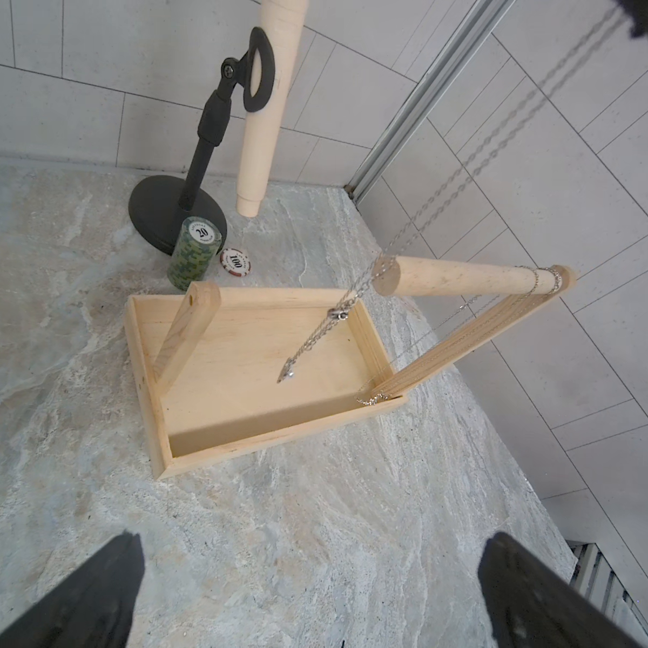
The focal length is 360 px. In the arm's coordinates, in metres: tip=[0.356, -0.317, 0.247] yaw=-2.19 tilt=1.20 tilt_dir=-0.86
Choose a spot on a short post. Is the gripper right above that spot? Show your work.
Short post: at (187, 336)
Going straight down, the gripper lands at: (138, 605)
Gap right in the picture ≈ -0.026 m, ignoring height (the point only appears right of the landing spot because of the viewpoint)
Gap up in the picture ≈ 0.136 m
Picture right, in the arm's axes = (cos(yaw), sin(yaw)) = (cos(-2.19), sin(-2.19)) = (-0.580, -0.814)
Picture up, in the arm's axes = (-sin(yaw), cos(yaw)) = (0.814, -0.580)
Move = gap right * picture right + gap up * picture up = -0.026 * (-0.580, -0.814) + 0.136 * (0.814, -0.580) = (0.126, -0.058) m
Target = tip + move = (0.356, -0.317) + (0.126, -0.058) = (0.482, -0.375) m
Distance to move = sqrt(0.126^2 + (-0.058)^2) = 0.139 m
Lined up (within 0.02 m)? 0.139 >= 0.02, so no
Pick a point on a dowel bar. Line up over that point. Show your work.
Dowel bar: at (465, 277)
Going straight down, the gripper lands at: (138, 605)
Gap right in the picture ≈ 0.090 m
Gap up in the picture ≈ 0.129 m
Picture right, in the arm's axes = (cos(yaw), sin(yaw)) = (cos(-2.19), sin(-2.19)) = (-0.580, -0.814)
Picture up, in the arm's axes = (-sin(yaw), cos(yaw)) = (0.814, -0.580)
Move = gap right * picture right + gap up * picture up = 0.090 * (-0.580, -0.814) + 0.129 * (0.814, -0.580) = (0.053, -0.148) m
Target = tip + move = (0.356, -0.317) + (0.053, -0.148) = (0.409, -0.465) m
Distance to move = sqrt(0.053^2 + (-0.148)^2) = 0.157 m
Lined up before moving (within 0.02 m)? 0.157 >= 0.02, so no
